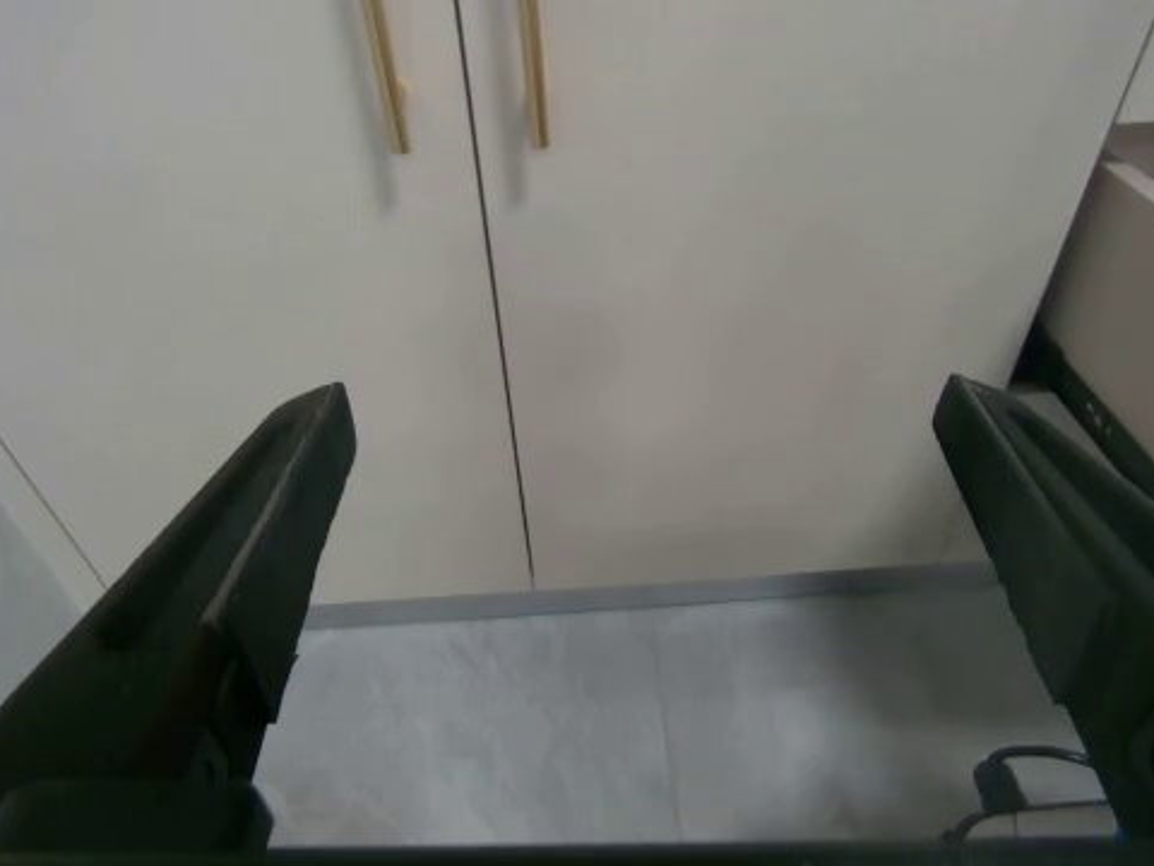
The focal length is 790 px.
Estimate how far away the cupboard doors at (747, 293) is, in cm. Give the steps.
True size ≈ 38.9 cm
Opposite edges: (498, 293), (1034, 293)
Apparent size = 1034 − 498 = 536 px
Distance from the camera = focal length × true size ÷ apparent size = 790 × 38.9 ÷ 536 = 57.3 cm
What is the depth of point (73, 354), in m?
0.536
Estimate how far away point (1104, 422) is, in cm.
53.9
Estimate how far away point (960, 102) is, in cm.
47.0
